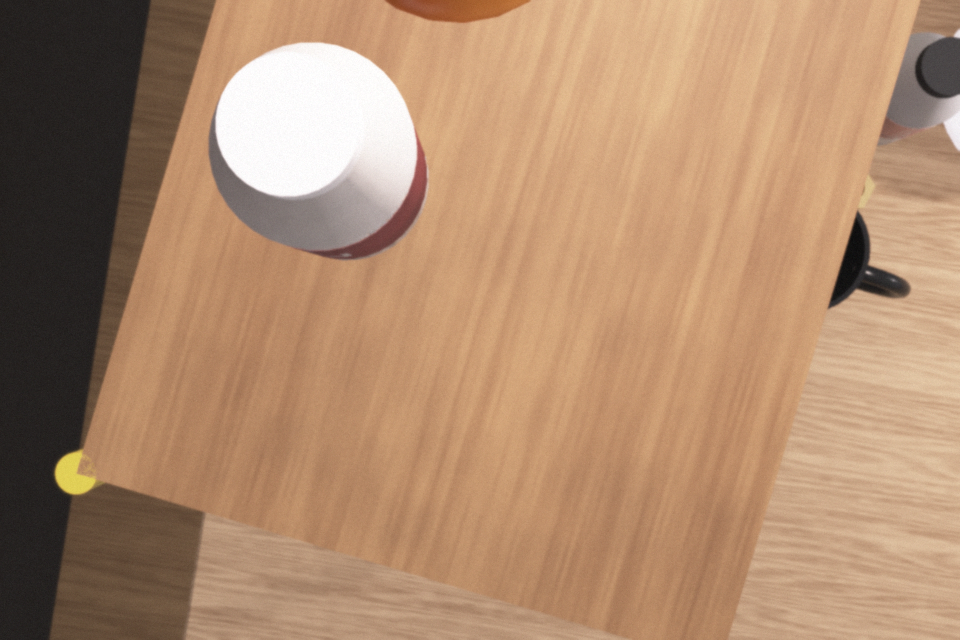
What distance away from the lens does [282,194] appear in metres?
0.334

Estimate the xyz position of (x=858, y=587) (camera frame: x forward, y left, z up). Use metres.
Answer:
(0.971, -0.230, -0.163)

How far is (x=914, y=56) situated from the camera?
836 millimetres

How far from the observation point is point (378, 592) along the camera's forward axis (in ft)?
3.186

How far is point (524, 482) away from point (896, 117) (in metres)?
0.464

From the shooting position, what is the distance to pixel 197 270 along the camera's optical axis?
483 millimetres

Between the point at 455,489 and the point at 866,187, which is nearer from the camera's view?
the point at 455,489

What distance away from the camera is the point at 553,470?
1.584 ft

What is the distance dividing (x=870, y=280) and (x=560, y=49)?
1.460ft

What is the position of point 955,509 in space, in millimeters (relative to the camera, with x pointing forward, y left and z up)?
(970, -289, -115)

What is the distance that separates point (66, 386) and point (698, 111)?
1411 millimetres

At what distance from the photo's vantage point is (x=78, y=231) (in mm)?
1727

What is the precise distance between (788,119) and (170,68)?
58.95 inches

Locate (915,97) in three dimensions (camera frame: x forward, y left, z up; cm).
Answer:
(84.0, -22.9, 11.7)

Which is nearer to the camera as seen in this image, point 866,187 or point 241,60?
point 241,60

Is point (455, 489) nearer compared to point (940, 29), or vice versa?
point (455, 489)

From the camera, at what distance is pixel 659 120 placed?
48.2cm

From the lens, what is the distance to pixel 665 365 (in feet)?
1.583

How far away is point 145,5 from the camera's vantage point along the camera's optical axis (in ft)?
6.113

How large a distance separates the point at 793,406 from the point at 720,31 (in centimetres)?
11.5

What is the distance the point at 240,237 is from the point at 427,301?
0.196ft
